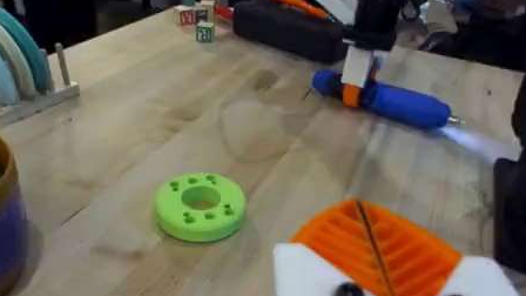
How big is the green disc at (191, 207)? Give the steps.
Actual size: about 8.6 cm
Opposite edges: (155, 207), (245, 207)
Apparent size = 245 - 155 = 90 px
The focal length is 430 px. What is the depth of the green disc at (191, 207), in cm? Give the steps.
Distance from the camera = focal length * actual size / apparent size = 430 * 8.6 / 90 = 41.1 cm
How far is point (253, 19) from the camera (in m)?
0.816
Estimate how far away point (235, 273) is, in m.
0.372
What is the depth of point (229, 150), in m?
0.526
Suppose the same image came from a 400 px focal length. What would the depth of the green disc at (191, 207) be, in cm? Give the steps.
Distance from the camera = focal length * actual size / apparent size = 400 * 8.6 / 90 = 38.2 cm
